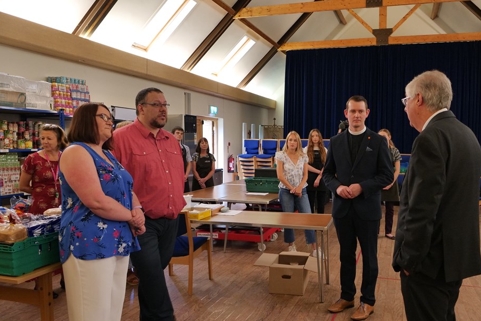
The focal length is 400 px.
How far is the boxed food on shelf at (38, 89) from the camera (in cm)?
492.2
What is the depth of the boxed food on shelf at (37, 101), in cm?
491.0
